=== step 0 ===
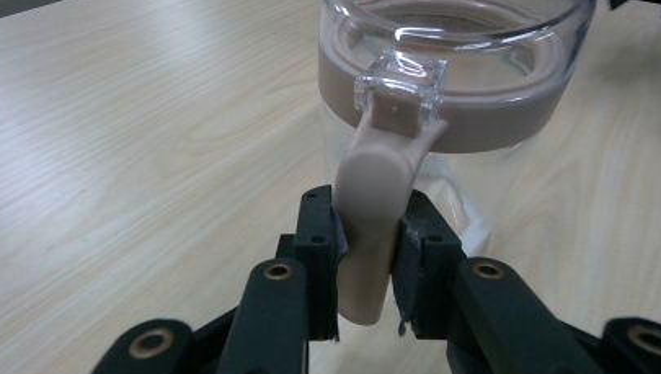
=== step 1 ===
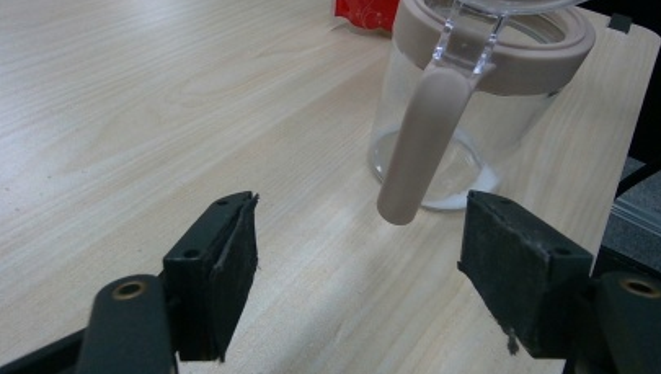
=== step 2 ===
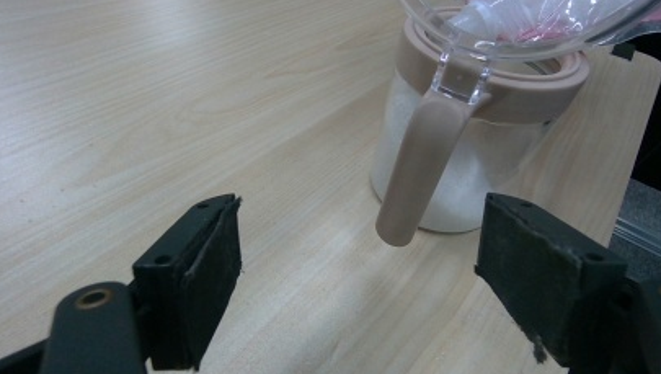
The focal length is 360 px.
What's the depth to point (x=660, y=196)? 114 centimeters
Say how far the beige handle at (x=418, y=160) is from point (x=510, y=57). 4 centimeters
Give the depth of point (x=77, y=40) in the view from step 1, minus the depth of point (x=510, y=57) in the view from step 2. 16 centimeters
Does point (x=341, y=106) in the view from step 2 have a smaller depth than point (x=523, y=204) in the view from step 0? No
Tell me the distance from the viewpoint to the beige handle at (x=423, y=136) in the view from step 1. 12 centimeters
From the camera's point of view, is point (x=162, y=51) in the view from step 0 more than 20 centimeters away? Yes
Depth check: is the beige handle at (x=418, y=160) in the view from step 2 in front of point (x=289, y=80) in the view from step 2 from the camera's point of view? Yes
